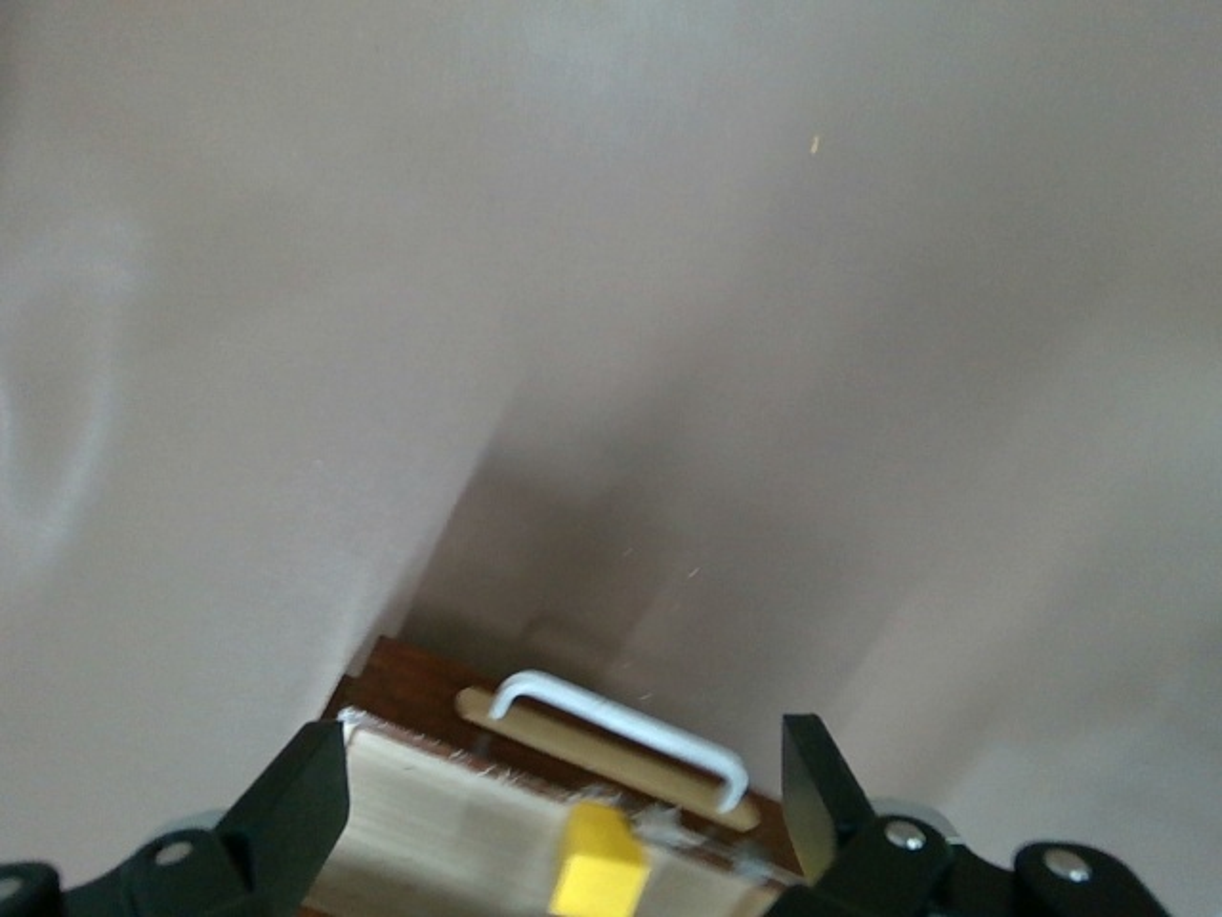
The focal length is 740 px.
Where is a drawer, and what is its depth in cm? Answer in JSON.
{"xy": [440, 822], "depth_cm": 49.8}
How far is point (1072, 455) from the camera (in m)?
0.553
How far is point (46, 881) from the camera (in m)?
0.097
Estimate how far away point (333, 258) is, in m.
0.488
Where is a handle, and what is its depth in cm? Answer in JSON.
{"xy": [623, 723], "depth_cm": 45.0}
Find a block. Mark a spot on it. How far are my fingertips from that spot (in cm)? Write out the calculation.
Where the fingertips would meet: pixel (567, 730), depth ≈ 16.4 cm
Block: pixel (594, 870), depth ≈ 45.0 cm
Forward = object depth - fingertip depth = 45.0 - 16.4 = 28.6 cm
Right of the fingertips ≈ -0.2 cm
Down from the fingertips ≈ 19.1 cm
Distance = √(forward² + right² + down²) = √(28.6² + (-0.2)² + 19.1²) = 34.4 cm
